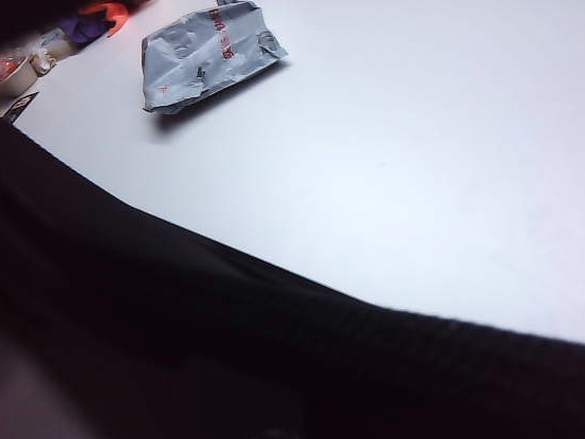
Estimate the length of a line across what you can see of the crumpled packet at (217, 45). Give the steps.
Physical size ≈ 20.3 cm
Edge pixels: (143, 81), (264, 24)
Size in the image = √((264 - 143)² + (81 - 24)²) = 134 px
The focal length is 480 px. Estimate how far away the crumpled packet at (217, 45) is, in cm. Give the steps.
Depth = focal length · physical size / size in the image = 480 · 20.3 / 134 = 72.7 cm
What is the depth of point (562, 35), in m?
0.459
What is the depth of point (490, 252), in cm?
35.3
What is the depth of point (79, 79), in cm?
106.0
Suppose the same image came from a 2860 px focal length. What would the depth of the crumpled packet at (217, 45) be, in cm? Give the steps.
Depth = focal length · physical size / size in the image = 2860 · 20.3 / 134 = 433.3 cm
